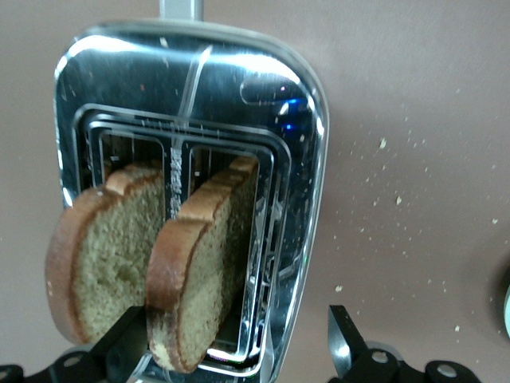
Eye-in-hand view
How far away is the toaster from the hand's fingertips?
Approx. 11 cm.
